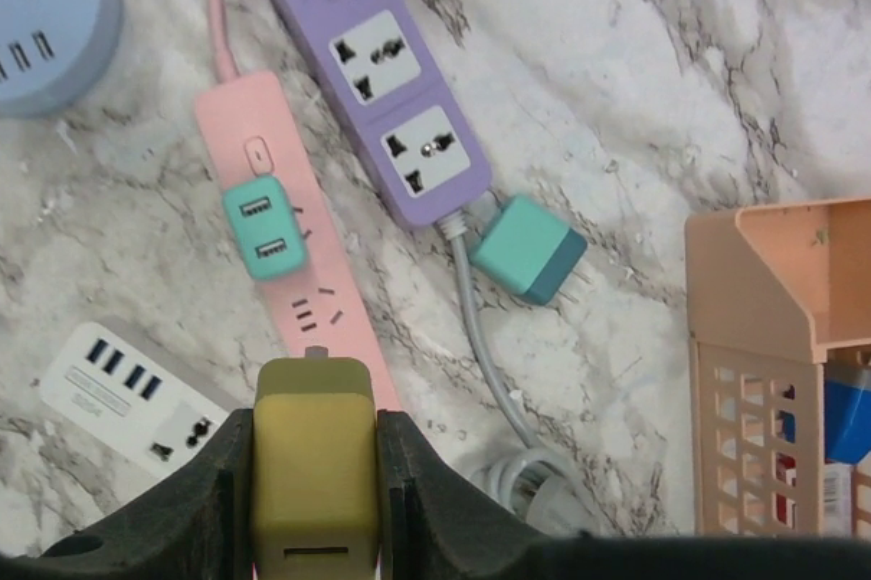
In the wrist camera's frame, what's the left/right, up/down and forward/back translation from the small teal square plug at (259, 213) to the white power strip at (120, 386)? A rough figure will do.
left: 8 cm; down: 7 cm; forward: 5 cm
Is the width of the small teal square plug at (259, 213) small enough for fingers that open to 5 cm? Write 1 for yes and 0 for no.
1
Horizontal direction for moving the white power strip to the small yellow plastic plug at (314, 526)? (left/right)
right
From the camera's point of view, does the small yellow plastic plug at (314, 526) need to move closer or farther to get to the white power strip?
farther
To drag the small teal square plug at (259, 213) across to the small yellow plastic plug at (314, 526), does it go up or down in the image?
down
